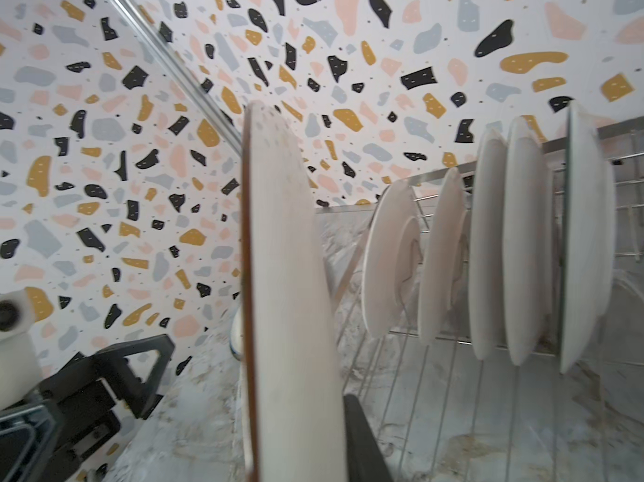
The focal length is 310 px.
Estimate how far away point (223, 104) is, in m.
0.789
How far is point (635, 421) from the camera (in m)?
0.245
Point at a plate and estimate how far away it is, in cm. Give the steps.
Position in the image: (394, 239)
Edges: (378, 336), (404, 181)
Span in pixels = √((404 - 378)² + (336 - 181)²) = 157 px
Physical span ≈ 16.7 cm
Depth = focal length · physical span / span in pixels = 310 · 16.7 / 157 = 33.0 cm
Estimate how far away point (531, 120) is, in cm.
42.1
